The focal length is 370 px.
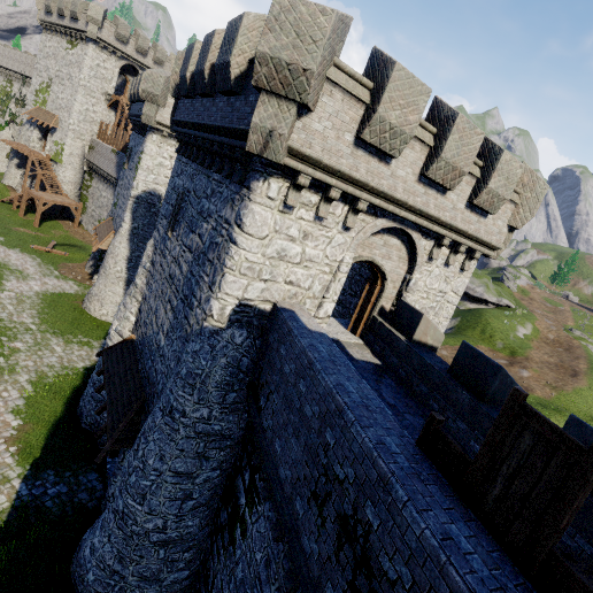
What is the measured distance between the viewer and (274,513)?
8.63m

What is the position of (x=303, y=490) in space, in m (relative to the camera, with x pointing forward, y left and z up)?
(6.78, -0.16, -3.45)

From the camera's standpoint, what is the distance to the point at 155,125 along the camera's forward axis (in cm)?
2428

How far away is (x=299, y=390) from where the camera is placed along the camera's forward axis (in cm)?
782

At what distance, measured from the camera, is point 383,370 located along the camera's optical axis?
36.7ft

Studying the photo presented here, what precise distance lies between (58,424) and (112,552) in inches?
347

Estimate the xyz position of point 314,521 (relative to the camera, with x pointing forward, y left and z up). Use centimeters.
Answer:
(628, -32, -371)

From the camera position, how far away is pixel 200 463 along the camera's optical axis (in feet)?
34.9

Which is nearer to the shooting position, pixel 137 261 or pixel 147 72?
pixel 147 72

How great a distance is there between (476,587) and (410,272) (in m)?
9.85

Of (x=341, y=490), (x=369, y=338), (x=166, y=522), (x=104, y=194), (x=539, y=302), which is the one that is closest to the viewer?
(x=341, y=490)

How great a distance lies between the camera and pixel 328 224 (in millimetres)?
10147

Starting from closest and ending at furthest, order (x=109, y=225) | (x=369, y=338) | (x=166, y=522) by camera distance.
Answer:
1. (x=166, y=522)
2. (x=369, y=338)
3. (x=109, y=225)

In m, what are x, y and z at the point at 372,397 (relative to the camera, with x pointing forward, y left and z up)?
(6.86, -1.45, -1.86)

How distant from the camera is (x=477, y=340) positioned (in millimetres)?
43589

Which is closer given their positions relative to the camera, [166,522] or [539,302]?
[166,522]

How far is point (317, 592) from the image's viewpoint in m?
5.78

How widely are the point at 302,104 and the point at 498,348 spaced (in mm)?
44247

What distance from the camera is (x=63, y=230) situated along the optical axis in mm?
41626

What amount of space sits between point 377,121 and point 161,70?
21229mm

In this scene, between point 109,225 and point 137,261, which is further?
point 109,225

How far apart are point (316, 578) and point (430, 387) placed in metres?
5.41

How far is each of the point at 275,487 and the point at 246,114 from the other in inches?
337
